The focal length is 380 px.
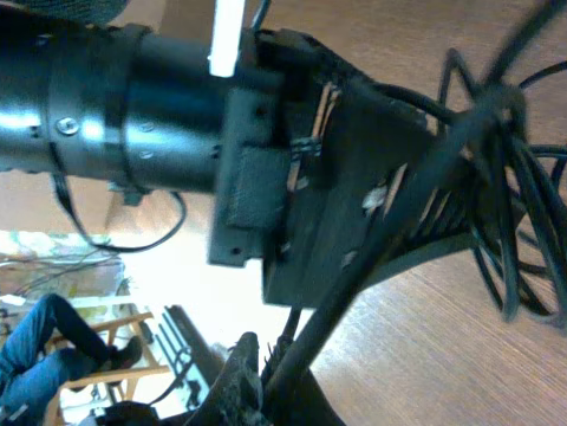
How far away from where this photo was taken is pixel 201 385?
0.467 meters

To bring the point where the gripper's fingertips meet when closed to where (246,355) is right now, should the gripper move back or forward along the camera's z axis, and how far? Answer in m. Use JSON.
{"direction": "back", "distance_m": 0.017}

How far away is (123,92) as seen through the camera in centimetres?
11.9

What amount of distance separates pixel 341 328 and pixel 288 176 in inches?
11.32

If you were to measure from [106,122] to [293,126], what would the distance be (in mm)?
63

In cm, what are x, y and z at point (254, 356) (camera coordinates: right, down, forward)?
(-0.6, 2.9, 7.7)

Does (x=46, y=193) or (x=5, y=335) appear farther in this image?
(x=5, y=335)

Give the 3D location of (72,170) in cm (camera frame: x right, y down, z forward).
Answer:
(-7.4, -1.5, 13.2)

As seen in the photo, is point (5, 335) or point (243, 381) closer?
point (243, 381)

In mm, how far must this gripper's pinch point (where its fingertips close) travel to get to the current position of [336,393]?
299

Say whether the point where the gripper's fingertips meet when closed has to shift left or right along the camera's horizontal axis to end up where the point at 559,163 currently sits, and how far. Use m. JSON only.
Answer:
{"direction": "right", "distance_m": 0.178}

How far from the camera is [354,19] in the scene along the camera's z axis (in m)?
0.377

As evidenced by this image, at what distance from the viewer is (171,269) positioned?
0.594 m

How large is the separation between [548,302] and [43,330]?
1747 millimetres

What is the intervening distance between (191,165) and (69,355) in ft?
5.396

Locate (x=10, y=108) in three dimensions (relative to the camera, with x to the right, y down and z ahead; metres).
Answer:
(-0.086, -0.033, 0.116)

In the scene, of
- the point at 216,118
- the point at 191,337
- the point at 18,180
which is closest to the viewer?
the point at 216,118

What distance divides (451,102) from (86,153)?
0.272m

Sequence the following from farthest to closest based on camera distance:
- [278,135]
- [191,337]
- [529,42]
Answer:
[191,337] → [529,42] → [278,135]

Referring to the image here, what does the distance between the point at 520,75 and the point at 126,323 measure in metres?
2.022

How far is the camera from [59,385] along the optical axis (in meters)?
1.379

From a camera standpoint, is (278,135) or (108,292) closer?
(278,135)

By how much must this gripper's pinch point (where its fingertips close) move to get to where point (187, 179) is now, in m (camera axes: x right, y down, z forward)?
(-0.030, -0.046, 0.038)

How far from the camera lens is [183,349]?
19.95 inches

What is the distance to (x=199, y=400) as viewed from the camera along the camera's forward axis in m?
0.467

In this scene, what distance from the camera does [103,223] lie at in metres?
0.826

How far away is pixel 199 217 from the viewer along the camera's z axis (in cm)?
55.2
